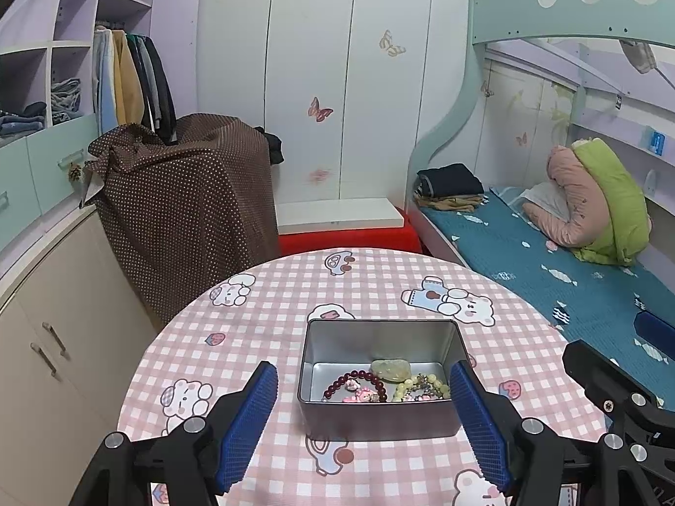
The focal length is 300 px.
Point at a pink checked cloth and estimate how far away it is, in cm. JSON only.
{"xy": [365, 499], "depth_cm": 20.8}
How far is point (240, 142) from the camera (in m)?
0.85
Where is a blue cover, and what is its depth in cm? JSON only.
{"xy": [585, 283], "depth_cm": 101.0}
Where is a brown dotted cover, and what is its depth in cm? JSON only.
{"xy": [183, 205], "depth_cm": 72.7}
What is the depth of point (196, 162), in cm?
67.4
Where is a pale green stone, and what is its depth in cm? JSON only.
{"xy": [389, 369], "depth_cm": 30.9}
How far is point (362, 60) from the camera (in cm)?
119.1
